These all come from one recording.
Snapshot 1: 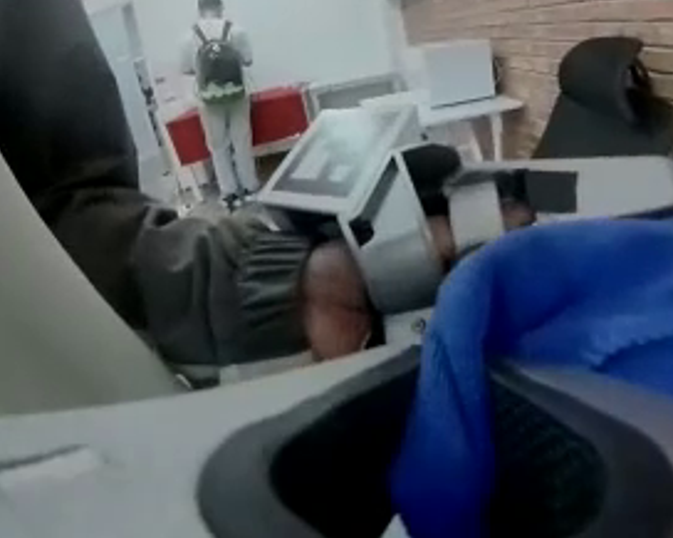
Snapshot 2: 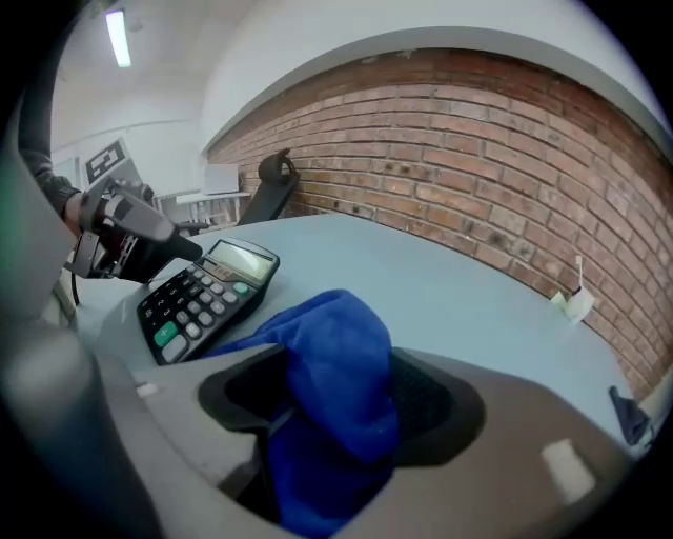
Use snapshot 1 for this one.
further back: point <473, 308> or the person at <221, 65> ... person at <221, 65>
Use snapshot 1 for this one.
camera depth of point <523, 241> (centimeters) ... 9.7
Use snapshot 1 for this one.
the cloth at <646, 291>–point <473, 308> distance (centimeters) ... 5.6
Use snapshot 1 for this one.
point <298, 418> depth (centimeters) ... 8.2
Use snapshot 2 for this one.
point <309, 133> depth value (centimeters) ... 65.1
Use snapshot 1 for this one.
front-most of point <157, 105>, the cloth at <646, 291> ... cloth at <646, 291>
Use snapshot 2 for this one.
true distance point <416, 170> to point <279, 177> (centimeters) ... 53.8
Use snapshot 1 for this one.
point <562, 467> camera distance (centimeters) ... 6.9
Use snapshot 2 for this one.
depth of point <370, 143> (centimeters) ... 49.8
